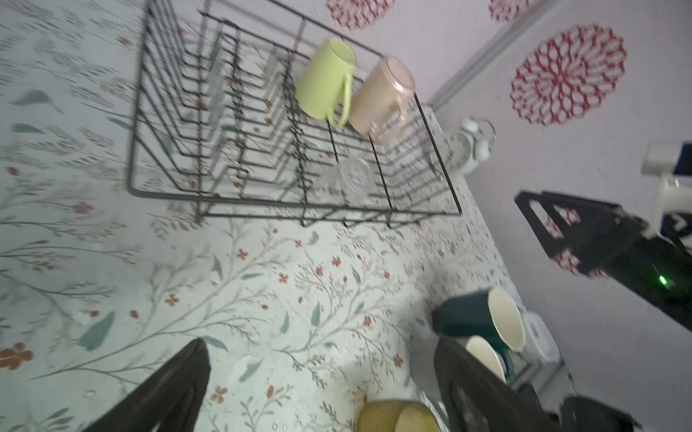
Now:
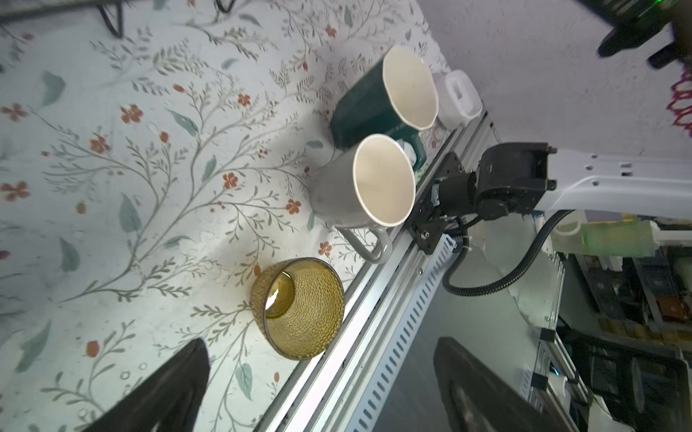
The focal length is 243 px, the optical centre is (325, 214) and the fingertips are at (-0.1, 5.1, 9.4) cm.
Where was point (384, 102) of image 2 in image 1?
[485, 318]
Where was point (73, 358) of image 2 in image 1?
[260, 391]
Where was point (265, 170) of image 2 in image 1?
[387, 324]
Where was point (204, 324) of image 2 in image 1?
[324, 420]
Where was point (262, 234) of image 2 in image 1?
[375, 371]
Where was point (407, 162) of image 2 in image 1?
[502, 372]
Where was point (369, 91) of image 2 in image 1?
[472, 305]
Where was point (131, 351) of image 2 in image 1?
[284, 410]
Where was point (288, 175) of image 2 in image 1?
[400, 335]
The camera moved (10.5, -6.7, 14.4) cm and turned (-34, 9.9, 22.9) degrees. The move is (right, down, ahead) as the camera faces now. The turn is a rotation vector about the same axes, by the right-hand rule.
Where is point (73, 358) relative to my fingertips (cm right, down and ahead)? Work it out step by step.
Same point in image 1: (260, 391)
Lens distortion: small
Without the rotation = (260, 391) rotated by (34, -9.9, -22.9) degrees = (269, 244)
Shift in x = 269 - 73 = 196 px
Pixels from centre = 269 - 325 = -56 px
Depth = (focal length * move right - pixels from centre * move ahead) / shift = (243 * 10.5 - (-56) * 14.4) / 196 = (2551.5 - (-806.4)) / 196 = 3357.9 / 196 = 17.1 cm
Right of the camera ~ -17.8 cm
Down from the camera ~ 9.6 cm
Offset = (right, down, depth) - fingertips = (-17.8, 9.6, 17.1) - (-0.1, 5.1, 9.4) = (-17.7, 4.5, 7.7) cm
Would closing now pinch that exact spot? no
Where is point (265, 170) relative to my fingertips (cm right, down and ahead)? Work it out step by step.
Same point in image 1: (387, 324)
Lens distortion: small
Without the rotation = (387, 324) rotated by (34, -9.9, -22.9) degrees = (348, 153)
Shift in x = 348 - 265 = 83 px
Pixels from centre = 348 - 325 = 23 px
Depth = (focal length * move right - pixels from centre * move ahead) / shift = (243 * 10.5 - 23 * 14.4) / 83 = (2551.5 - 331.2) / 83 = 2220.3 / 83 = 26.8 cm
Right of the camera ~ -6.7 cm
Down from the camera ~ -4.5 cm
Offset = (right, down, depth) - fingertips = (-6.7, -4.5, 26.8) - (-0.1, 5.1, 9.4) = (-6.6, -9.6, 17.4) cm
Would closing now pinch that exact spot? no
